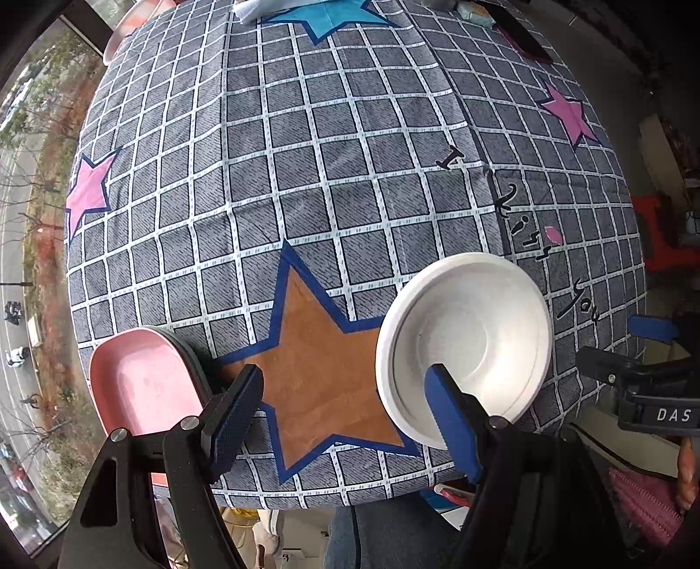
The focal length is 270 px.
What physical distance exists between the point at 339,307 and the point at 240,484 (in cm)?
21.7

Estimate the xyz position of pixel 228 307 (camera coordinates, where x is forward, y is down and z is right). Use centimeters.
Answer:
(22.1, 0.8, -10.1)

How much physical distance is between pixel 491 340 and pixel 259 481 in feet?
0.867

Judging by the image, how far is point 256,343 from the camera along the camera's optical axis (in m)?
0.221

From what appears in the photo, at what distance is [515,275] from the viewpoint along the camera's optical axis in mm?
165

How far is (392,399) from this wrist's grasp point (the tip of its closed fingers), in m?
0.060

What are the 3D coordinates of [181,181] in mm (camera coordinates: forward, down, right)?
(218, -116, -163)

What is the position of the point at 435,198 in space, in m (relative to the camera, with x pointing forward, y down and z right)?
(0.217, -0.087, 0.080)

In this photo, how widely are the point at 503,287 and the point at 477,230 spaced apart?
0.215 ft

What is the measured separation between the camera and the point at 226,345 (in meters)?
0.222

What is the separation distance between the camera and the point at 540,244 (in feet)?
0.722

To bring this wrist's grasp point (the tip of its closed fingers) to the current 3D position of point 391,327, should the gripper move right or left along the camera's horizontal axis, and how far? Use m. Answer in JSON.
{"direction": "right", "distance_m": 0.030}

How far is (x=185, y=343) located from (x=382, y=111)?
284mm

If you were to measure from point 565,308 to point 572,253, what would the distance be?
63mm

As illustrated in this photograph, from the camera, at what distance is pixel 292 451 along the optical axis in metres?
0.222

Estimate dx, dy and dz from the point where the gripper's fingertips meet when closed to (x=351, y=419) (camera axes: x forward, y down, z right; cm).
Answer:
(9.1, 7.2, 0.7)

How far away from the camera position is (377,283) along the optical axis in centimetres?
22.1

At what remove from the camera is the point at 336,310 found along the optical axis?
0.725 feet

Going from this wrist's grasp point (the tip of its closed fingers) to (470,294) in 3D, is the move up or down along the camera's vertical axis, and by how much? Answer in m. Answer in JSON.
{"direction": "up", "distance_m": 0.037}

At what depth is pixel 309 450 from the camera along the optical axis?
22.2 centimetres

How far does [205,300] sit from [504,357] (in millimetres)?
269

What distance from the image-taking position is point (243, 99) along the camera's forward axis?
0.214 m
